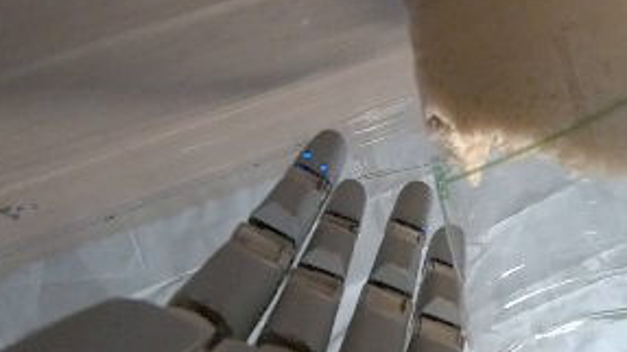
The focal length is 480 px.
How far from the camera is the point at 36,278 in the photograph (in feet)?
2.46

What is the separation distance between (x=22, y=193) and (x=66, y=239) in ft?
1.03

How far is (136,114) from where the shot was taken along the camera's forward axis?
180mm

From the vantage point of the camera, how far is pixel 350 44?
0.18m

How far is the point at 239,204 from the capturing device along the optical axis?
2.446ft

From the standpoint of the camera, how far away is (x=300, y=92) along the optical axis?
0.23 meters

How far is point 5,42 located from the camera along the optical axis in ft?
0.34

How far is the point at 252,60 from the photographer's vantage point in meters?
0.16

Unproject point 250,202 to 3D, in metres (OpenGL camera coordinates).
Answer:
(-0.088, -0.040, -0.746)

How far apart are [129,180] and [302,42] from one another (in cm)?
18.5

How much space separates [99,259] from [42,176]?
1.881ft

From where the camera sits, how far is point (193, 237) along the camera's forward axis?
746mm

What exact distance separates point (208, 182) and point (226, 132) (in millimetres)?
223

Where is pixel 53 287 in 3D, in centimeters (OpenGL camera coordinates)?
(-36.3, -15.3, -74.9)

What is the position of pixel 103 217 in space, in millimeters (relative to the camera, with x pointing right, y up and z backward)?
(-181, -38, -467)

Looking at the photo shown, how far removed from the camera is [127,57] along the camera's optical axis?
128mm

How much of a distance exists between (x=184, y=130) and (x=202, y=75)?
0.07 m
